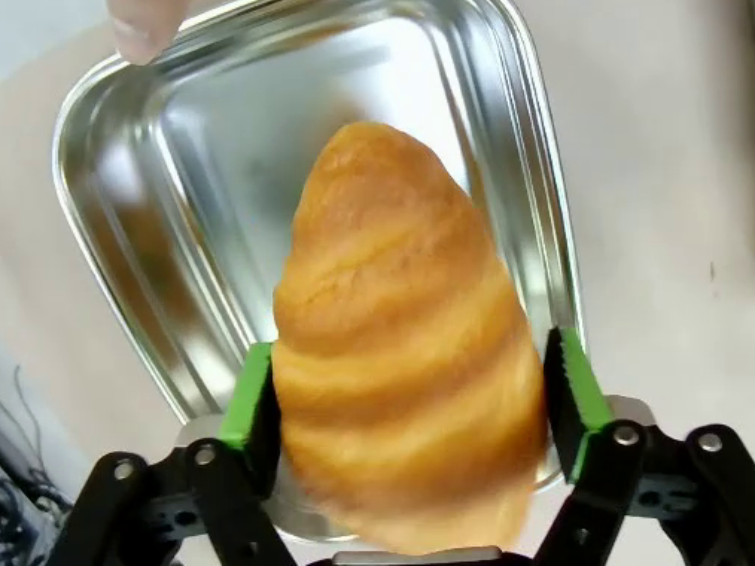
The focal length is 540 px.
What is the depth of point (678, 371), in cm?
23.5
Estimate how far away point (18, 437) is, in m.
1.340
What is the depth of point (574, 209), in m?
0.198
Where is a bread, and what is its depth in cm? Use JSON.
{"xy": [408, 371], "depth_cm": 10.5}
